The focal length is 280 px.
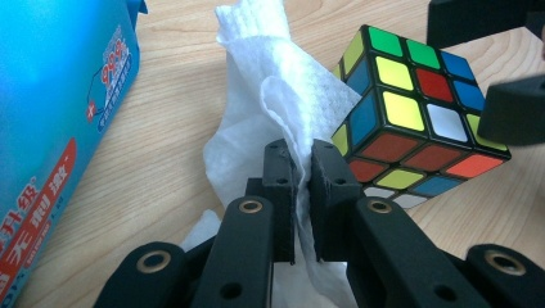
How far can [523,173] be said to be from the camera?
7.60 inches

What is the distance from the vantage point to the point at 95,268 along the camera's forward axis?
0.095 metres

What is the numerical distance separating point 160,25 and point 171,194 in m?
0.105

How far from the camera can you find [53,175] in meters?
0.076

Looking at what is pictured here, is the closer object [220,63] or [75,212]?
[75,212]

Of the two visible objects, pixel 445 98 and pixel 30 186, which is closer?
pixel 30 186

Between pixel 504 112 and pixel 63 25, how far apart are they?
0.129m

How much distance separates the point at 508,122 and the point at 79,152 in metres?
0.137

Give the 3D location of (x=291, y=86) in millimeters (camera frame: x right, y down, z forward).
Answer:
(6, -21, 85)

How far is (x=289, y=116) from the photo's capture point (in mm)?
79

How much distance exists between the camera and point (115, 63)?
0.106m

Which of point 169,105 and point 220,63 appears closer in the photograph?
point 169,105

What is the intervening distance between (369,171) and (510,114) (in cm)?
4.7

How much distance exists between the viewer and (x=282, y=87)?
0.083m

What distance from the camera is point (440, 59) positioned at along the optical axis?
120 mm

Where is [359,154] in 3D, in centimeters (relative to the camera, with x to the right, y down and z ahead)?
(3.1, 0.0, 10.1)

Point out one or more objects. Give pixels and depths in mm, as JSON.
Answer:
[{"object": "crumpled white wipe", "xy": [283, 95], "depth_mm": 81}, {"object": "blue wipes pack", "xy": [52, 128], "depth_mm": 72}, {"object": "cube", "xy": [411, 116], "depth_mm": 95}]

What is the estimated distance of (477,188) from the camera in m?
0.172
